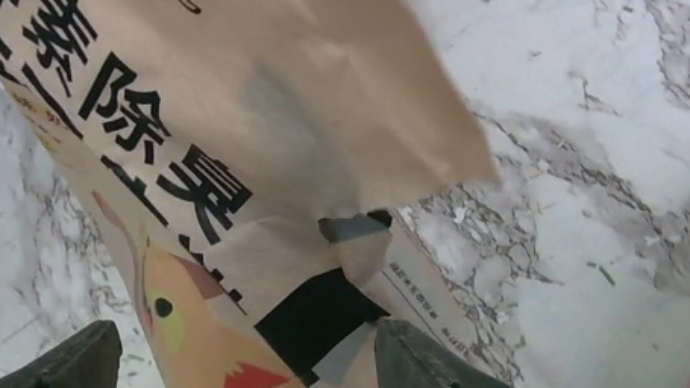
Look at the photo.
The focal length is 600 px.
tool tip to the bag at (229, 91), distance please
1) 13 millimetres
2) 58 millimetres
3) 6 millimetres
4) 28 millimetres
2
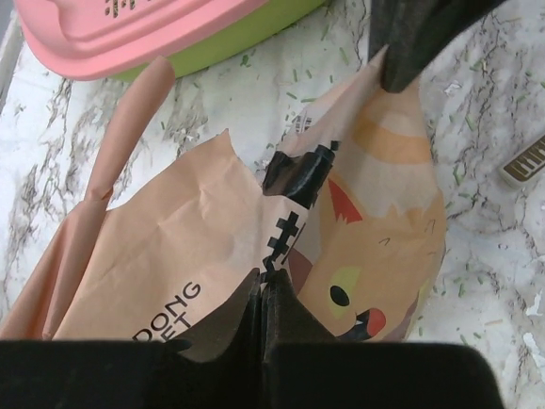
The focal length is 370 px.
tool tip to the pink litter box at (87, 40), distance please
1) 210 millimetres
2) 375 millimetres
1
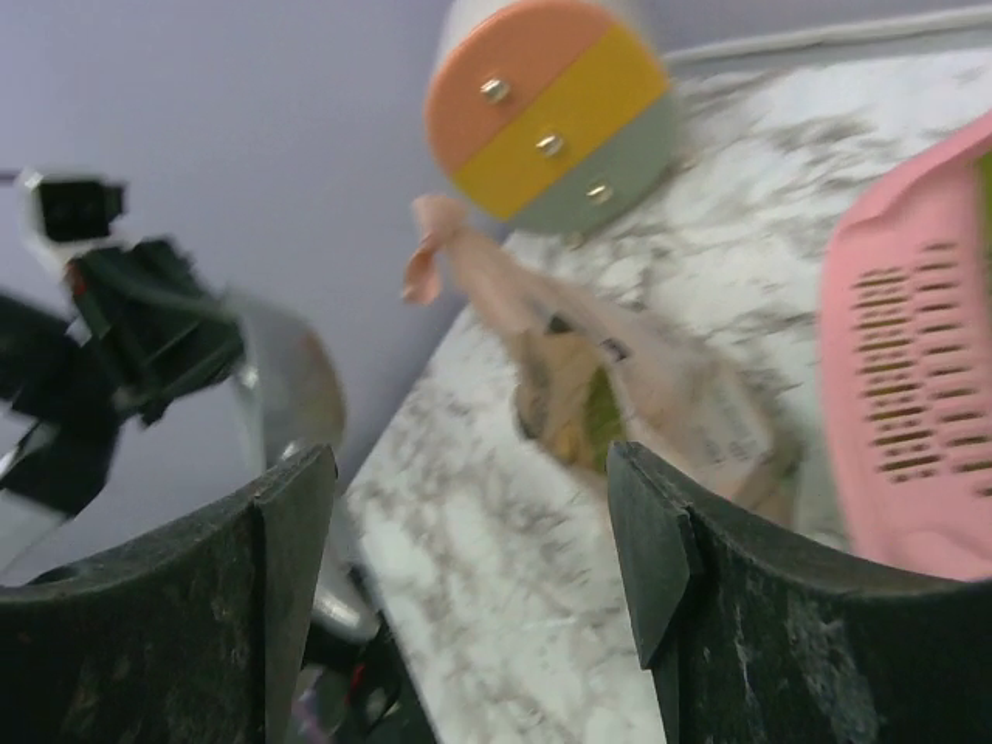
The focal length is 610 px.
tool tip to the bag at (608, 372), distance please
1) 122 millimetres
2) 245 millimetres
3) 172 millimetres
3
